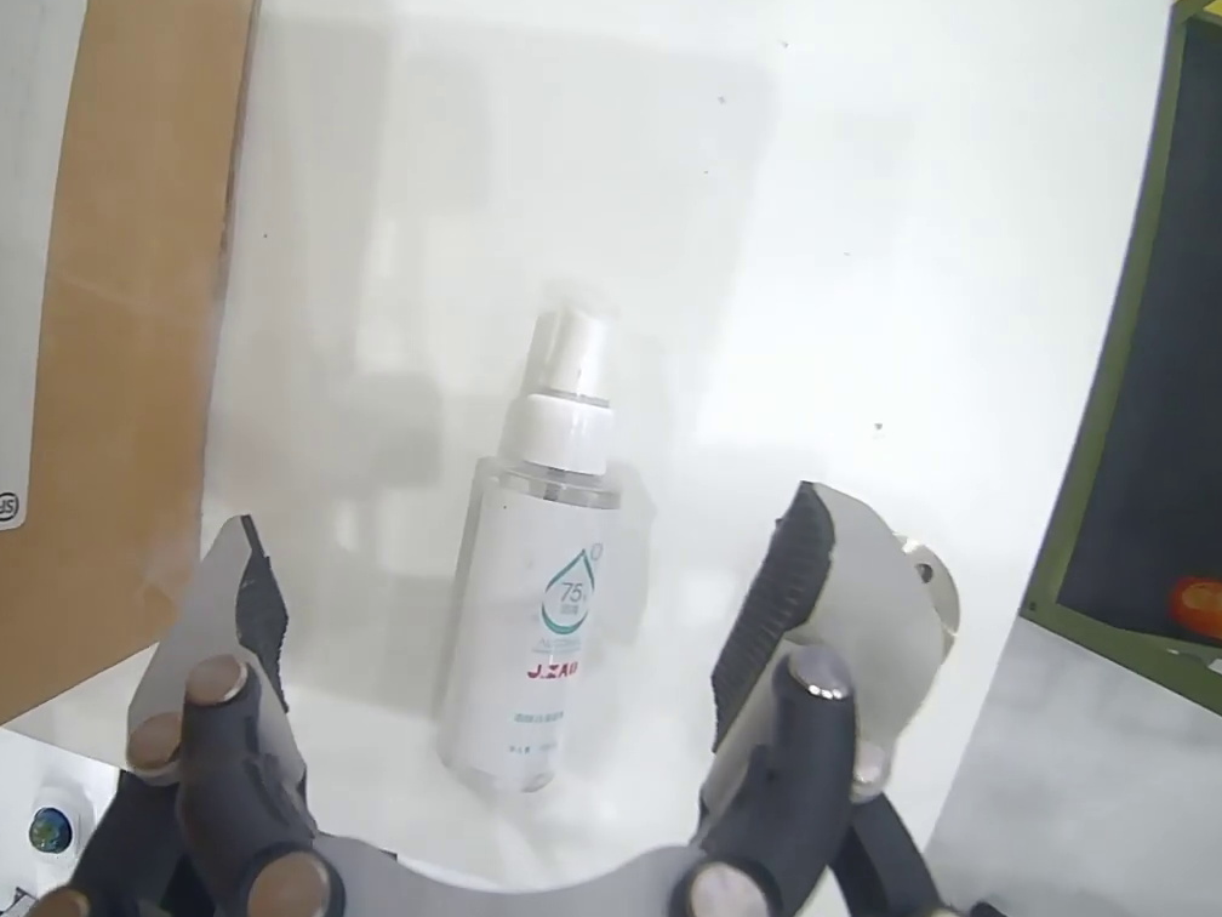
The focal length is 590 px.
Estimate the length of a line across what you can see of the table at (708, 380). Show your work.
Real size ≈ 27.7 cm
Endpoints: (220, 353), (1081, 402)
Apparent size = √((1081 − 220)² + (402 − 353)²) = 862 px
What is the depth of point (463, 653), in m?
0.170
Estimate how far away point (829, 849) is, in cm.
6.4
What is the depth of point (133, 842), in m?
0.073
